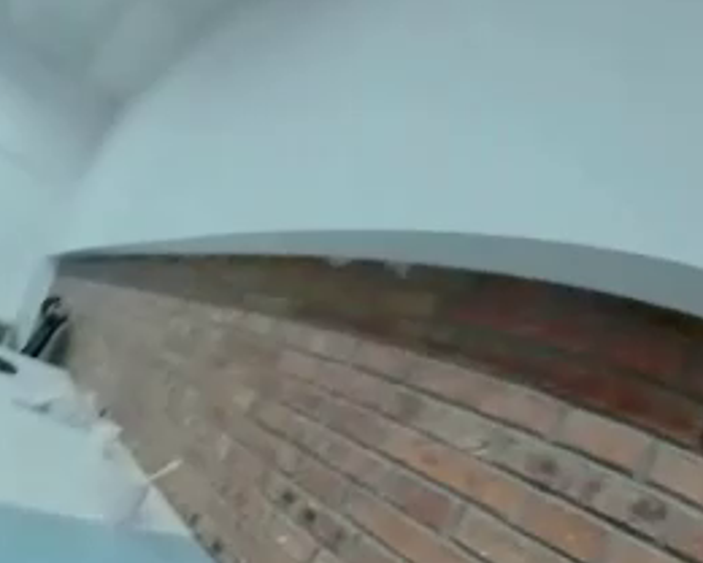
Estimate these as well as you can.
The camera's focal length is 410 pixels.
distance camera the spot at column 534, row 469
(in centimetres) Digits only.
48.8
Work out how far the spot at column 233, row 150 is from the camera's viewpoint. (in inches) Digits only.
46.4
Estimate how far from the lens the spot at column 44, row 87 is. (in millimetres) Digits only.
2987
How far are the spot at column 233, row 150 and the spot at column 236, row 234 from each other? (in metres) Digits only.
0.353
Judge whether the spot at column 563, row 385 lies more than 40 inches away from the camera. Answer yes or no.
no
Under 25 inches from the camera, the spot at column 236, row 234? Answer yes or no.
no
